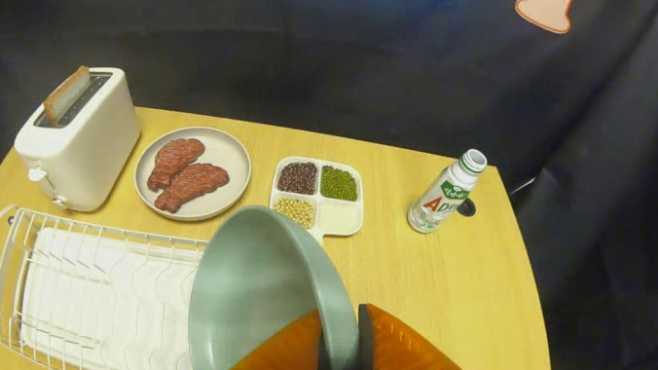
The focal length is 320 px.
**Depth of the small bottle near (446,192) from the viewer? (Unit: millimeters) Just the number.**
469

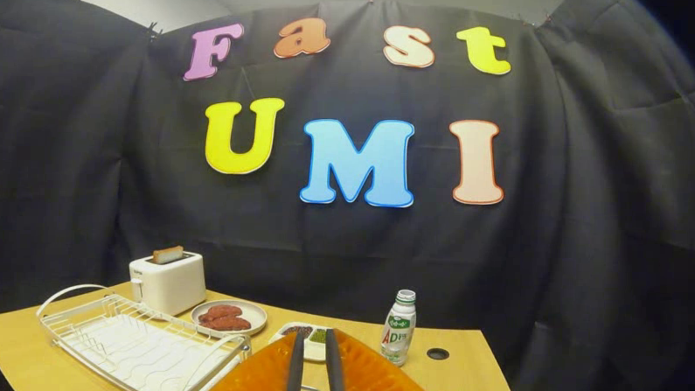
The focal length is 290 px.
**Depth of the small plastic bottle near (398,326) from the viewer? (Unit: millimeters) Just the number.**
483

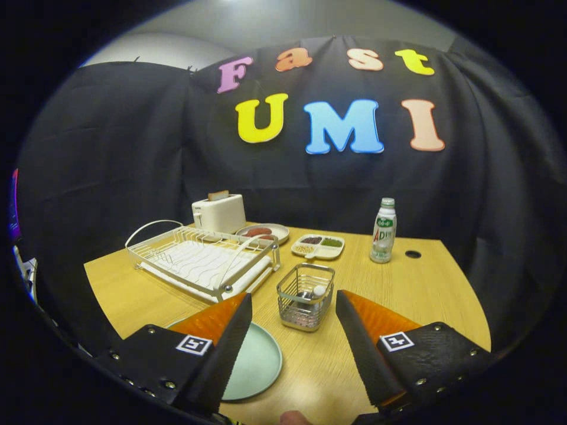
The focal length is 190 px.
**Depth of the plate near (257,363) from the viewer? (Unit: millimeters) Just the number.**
185

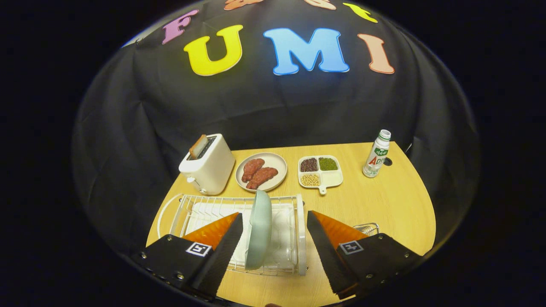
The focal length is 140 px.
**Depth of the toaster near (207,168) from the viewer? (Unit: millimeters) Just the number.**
426

